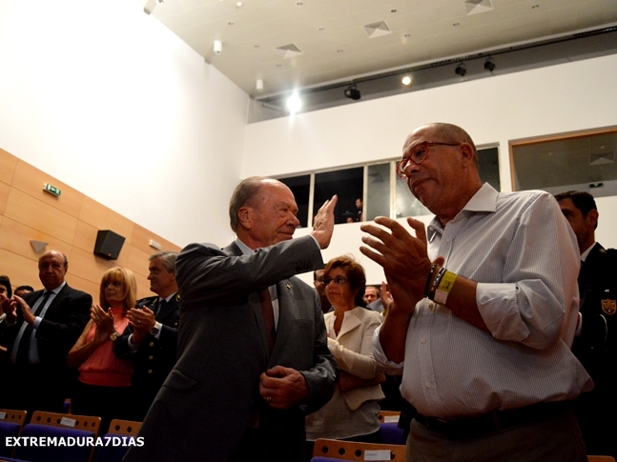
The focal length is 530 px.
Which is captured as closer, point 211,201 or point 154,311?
point 154,311

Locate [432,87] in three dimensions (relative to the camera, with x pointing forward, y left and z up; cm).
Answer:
(954, -224, 260)

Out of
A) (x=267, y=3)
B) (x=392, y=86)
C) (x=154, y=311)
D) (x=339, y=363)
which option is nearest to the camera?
(x=339, y=363)

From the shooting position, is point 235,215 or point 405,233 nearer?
point 405,233

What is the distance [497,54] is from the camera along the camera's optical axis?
916 cm

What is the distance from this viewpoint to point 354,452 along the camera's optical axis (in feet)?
6.79

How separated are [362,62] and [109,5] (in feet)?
14.4

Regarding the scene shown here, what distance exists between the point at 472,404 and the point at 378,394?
1.41m

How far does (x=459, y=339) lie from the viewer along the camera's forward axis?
4.46 feet

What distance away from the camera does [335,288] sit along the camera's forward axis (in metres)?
2.96

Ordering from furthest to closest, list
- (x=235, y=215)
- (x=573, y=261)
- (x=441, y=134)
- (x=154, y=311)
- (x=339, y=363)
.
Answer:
(x=154, y=311) > (x=339, y=363) > (x=235, y=215) > (x=441, y=134) > (x=573, y=261)

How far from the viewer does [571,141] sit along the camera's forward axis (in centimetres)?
771

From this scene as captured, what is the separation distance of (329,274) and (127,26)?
20.4ft

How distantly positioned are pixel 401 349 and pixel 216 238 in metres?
7.74

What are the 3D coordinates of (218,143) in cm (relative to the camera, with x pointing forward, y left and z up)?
(947, 161, 157)

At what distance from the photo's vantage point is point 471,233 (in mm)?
1542

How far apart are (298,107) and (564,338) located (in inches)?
370

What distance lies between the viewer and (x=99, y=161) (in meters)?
6.84

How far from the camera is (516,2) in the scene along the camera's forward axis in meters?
7.86

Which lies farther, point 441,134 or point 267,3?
point 267,3

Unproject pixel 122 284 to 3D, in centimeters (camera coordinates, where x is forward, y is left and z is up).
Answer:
(358, 126, -36)

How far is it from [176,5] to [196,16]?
14.7 inches

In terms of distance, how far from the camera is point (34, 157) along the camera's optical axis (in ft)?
19.7
